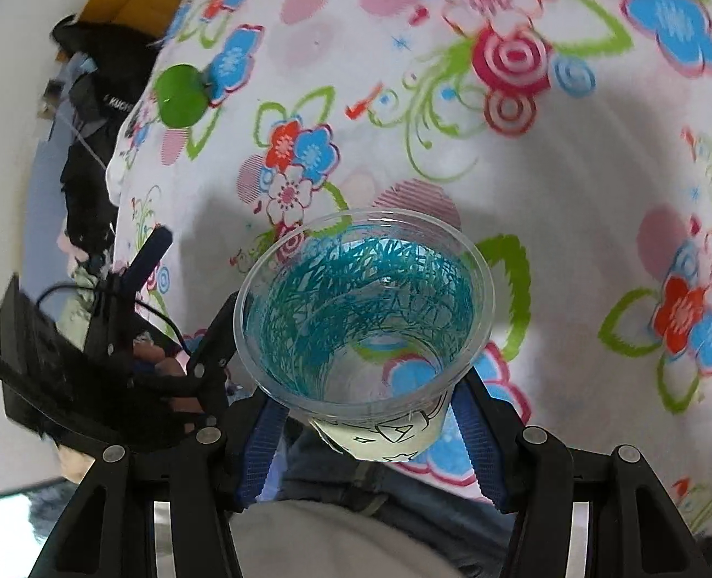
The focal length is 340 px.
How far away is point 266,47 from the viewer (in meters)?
0.23

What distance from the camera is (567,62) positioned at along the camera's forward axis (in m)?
0.13

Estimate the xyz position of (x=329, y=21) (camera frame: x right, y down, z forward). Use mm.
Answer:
(-24, -208, 202)

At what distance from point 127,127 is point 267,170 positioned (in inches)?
23.28

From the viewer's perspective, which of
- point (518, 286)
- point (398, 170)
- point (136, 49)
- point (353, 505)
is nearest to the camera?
point (518, 286)

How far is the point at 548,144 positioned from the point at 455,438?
16.9 centimetres

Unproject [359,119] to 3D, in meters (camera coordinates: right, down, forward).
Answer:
(0.002, -0.107, 0.195)

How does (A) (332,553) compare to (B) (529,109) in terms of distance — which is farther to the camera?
(A) (332,553)

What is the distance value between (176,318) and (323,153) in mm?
221

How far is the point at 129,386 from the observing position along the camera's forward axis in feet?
0.56

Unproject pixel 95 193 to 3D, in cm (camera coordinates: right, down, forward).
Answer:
(-89.2, -31.9, 85.9)

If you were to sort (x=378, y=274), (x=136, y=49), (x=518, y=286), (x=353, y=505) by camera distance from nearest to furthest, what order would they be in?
(x=378, y=274) → (x=518, y=286) → (x=353, y=505) → (x=136, y=49)

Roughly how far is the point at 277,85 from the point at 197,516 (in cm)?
27.4

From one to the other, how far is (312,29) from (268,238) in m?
0.17

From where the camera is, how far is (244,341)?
0.315ft

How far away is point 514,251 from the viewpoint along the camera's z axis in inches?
6.15

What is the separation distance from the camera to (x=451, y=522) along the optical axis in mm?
291

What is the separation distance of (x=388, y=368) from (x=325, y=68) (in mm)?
210

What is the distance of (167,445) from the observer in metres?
0.15

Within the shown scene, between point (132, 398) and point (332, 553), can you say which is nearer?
point (132, 398)

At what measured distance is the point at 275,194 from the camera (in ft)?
0.76

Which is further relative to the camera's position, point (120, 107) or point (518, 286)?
point (120, 107)

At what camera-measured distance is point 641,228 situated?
0.12 meters
